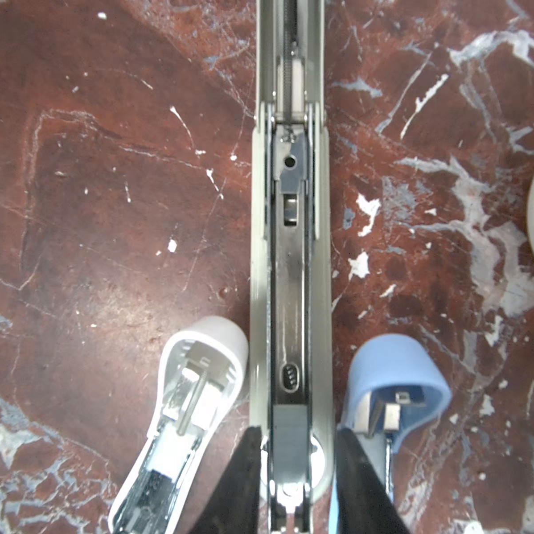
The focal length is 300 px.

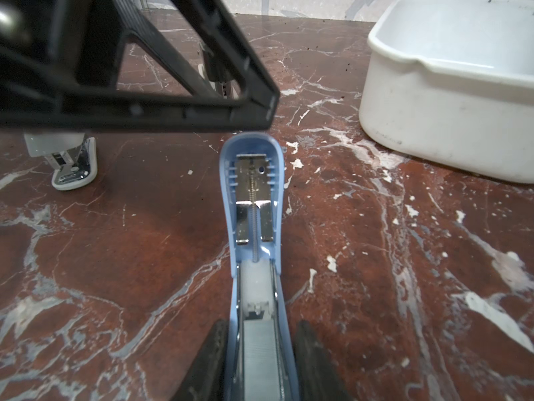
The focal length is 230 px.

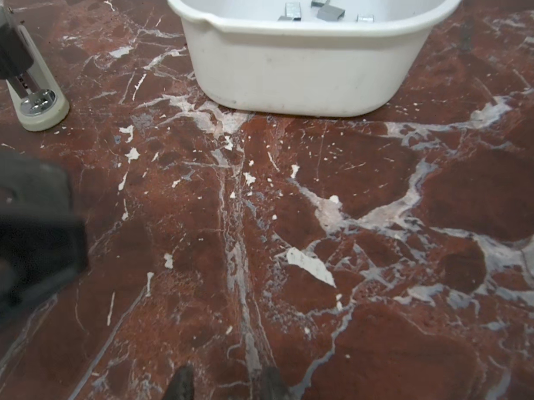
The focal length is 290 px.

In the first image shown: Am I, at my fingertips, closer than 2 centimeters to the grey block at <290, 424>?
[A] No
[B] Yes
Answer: [B]
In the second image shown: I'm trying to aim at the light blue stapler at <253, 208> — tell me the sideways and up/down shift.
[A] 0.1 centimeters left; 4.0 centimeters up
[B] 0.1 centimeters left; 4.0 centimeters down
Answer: [A]
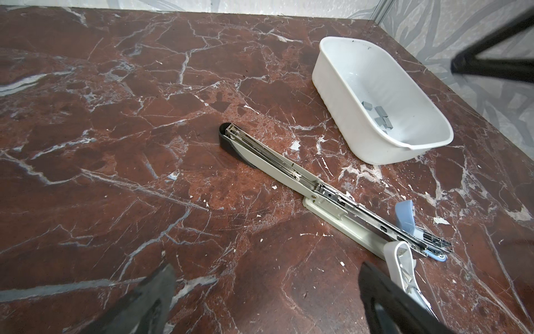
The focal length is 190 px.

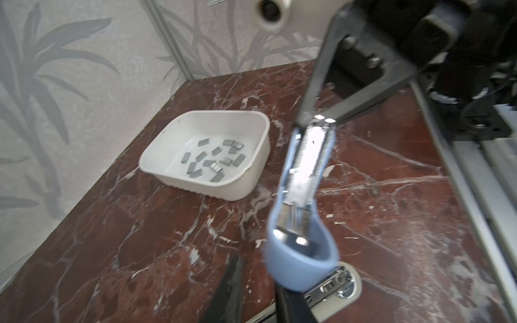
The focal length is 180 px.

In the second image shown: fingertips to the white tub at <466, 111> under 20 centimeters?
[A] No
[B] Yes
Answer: [B]
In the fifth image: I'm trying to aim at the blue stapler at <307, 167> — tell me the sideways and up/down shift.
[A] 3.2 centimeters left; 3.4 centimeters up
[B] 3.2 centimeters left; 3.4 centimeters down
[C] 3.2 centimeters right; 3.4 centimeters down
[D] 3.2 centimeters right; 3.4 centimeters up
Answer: [D]
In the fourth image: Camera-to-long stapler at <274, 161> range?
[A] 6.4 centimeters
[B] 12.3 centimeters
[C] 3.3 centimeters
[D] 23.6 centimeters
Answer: [D]
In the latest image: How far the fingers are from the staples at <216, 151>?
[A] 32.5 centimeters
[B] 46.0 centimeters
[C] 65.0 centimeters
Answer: [A]
